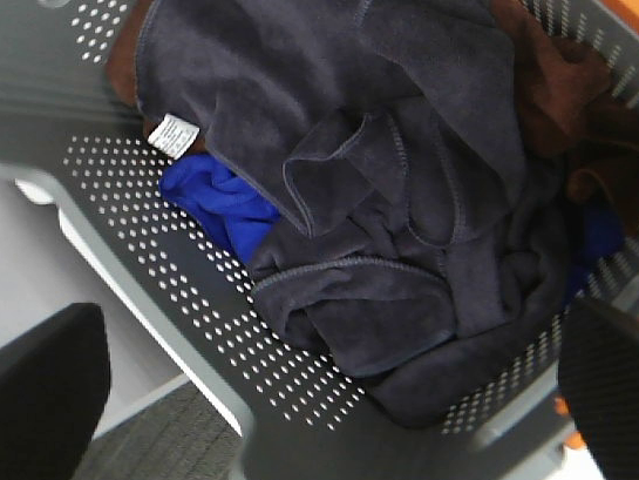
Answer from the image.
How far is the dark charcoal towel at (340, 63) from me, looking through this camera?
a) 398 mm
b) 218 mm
a
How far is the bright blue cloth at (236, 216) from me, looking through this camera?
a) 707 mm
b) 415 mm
b
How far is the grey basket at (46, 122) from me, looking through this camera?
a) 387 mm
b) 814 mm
a
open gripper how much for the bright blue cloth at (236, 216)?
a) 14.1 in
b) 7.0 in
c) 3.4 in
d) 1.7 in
d
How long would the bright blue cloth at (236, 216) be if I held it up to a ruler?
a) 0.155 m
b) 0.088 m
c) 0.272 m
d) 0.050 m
b
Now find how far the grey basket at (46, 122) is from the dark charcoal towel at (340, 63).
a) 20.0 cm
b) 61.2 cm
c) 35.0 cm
a
